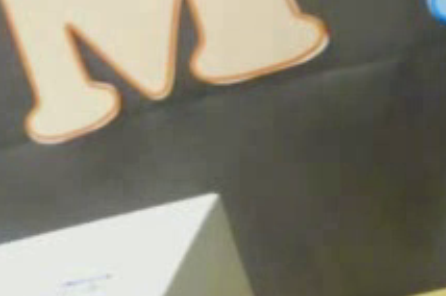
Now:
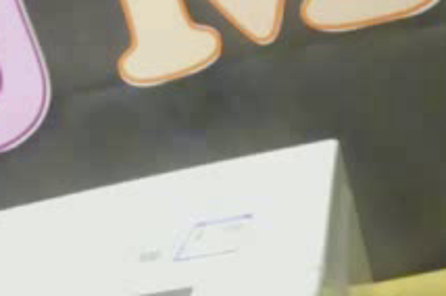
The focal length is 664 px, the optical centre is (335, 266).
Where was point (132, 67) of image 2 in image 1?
[38, 126]
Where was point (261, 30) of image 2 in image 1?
[155, 85]
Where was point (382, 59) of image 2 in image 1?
[276, 107]
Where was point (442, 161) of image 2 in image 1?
[339, 204]
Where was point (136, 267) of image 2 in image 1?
out of view
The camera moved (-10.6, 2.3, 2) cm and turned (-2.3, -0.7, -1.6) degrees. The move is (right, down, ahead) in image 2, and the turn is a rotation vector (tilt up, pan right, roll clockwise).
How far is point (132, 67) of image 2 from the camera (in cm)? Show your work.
In image 1: (38, 126)
Lens distortion: too large to triangulate
Depth ≈ 69.0 cm
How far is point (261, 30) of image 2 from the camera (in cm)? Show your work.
In image 1: (155, 85)
Lens distortion: too large to triangulate
Depth ≈ 66.5 cm
